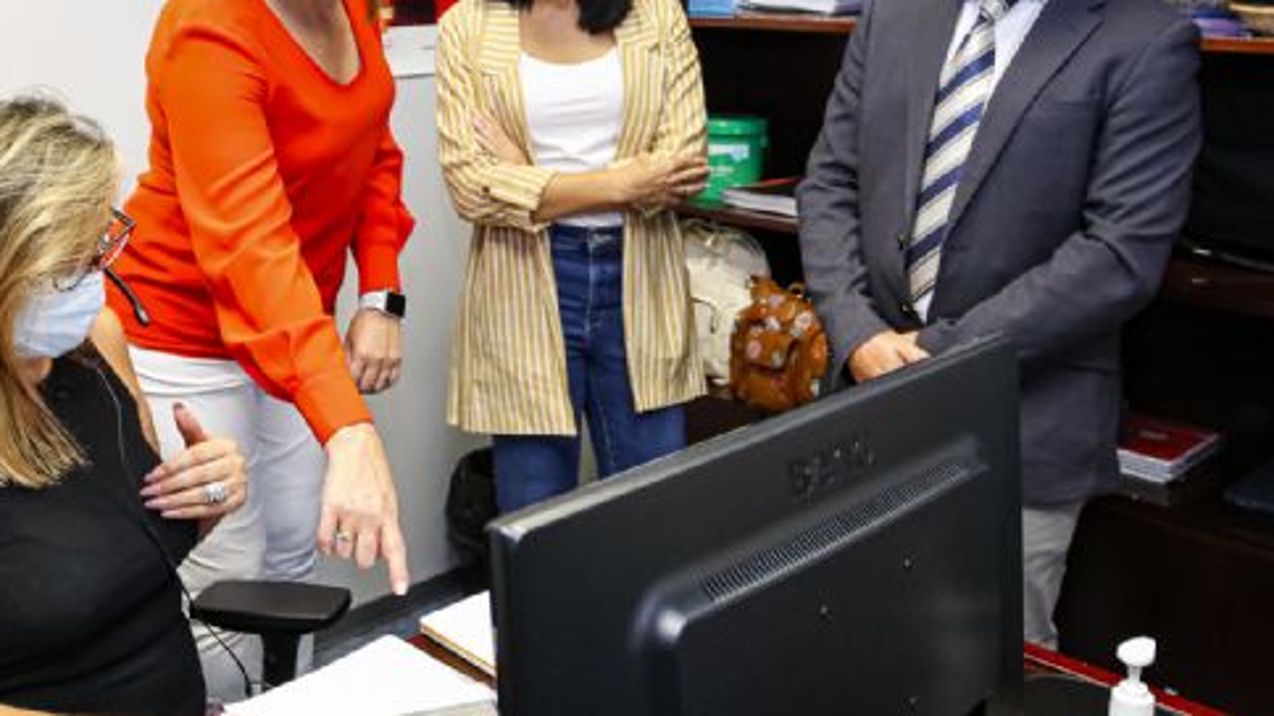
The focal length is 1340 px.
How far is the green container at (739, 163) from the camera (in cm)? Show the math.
Edge pixels: (719, 115), (719, 201)
Physical size ≈ 19.8 cm
Apparent size = 201 - 115 = 86 px
Depth = focal length × physical size / apparent size = 1340 × 19.8 / 86 = 308.5 cm
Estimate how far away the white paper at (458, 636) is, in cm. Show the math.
Edge pixels: (488, 592), (488, 679)
Physical size ≈ 8.8 cm
Apparent size = 679 - 592 = 87 px
Depth = focal length × physical size / apparent size = 1340 × 8.8 / 87 = 135.5 cm
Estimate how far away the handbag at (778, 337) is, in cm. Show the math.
Edge pixels: (769, 277), (769, 414)
Physical size ≈ 27.1 cm
Apparent size = 414 - 277 = 137 px
Depth = focal length × physical size / apparent size = 1340 × 27.1 / 137 = 265.1 cm
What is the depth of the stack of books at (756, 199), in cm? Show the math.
Edge pixels: (723, 198), (797, 199)
Physical size ≈ 16.1 cm
Apparent size = √((797 - 723)² + (199 - 198)²) = 74 px
Depth = focal length × physical size / apparent size = 1340 × 16.1 / 74 = 291.5 cm
